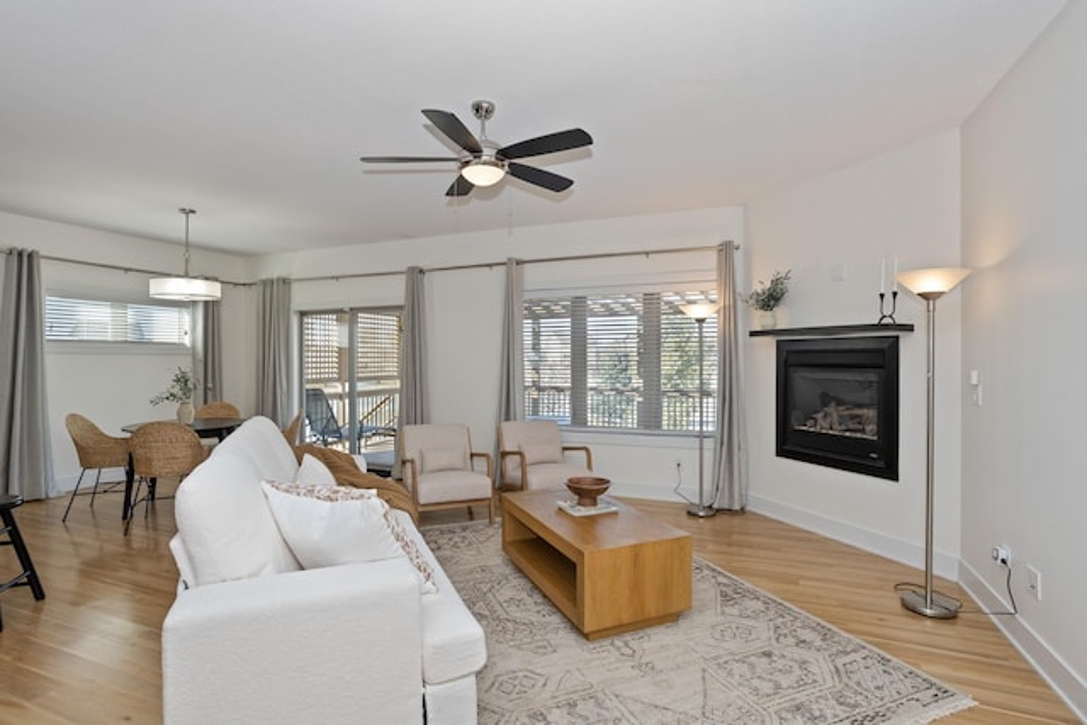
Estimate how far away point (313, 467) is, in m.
3.099
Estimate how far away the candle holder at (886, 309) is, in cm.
378.1
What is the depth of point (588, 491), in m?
3.337
